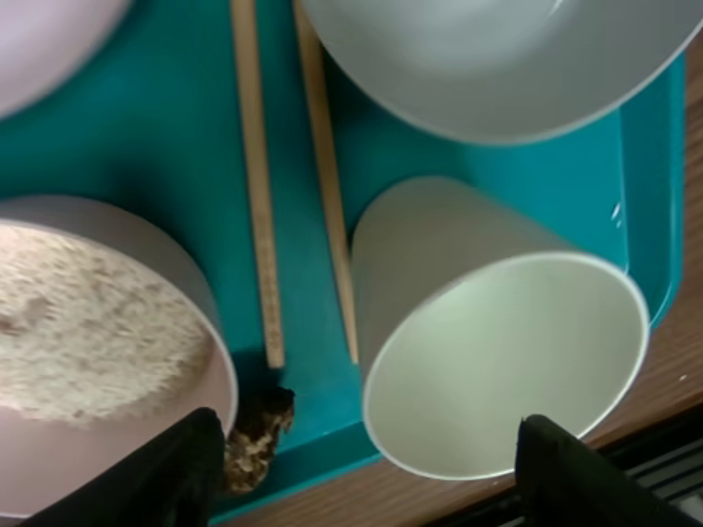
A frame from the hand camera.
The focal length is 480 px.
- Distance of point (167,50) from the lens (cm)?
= 14.9
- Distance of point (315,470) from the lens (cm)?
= 24.1
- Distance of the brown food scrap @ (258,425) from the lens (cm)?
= 19.8
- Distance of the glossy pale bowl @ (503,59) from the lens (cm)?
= 16.2
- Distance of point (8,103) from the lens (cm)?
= 13.6
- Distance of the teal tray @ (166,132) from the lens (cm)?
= 16.1
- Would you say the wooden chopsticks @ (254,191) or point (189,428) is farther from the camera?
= wooden chopsticks @ (254,191)
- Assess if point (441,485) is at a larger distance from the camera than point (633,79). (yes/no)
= yes
